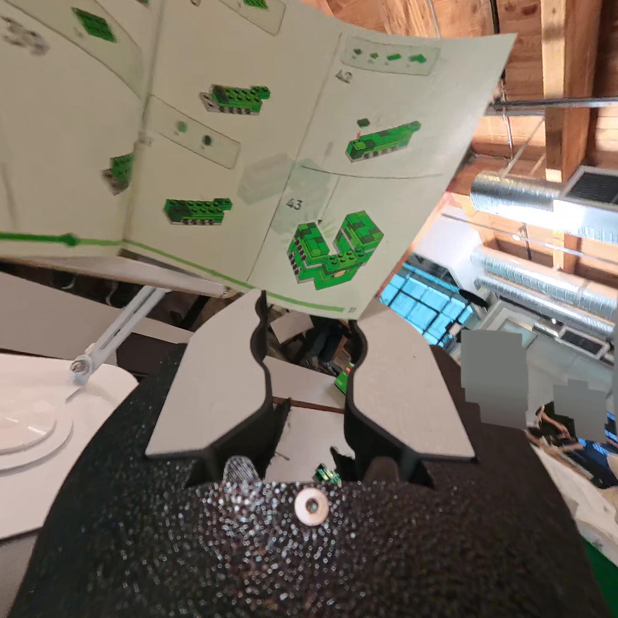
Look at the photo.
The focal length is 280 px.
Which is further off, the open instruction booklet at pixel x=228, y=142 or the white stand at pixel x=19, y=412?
the white stand

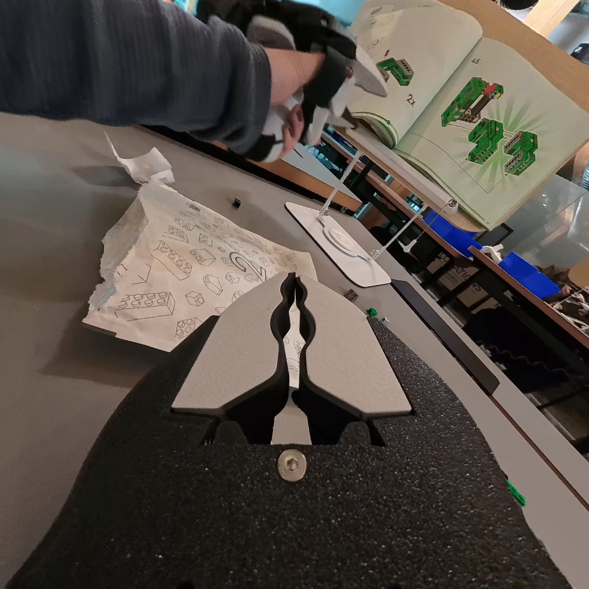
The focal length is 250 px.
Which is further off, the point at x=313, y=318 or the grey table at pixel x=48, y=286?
the grey table at pixel x=48, y=286

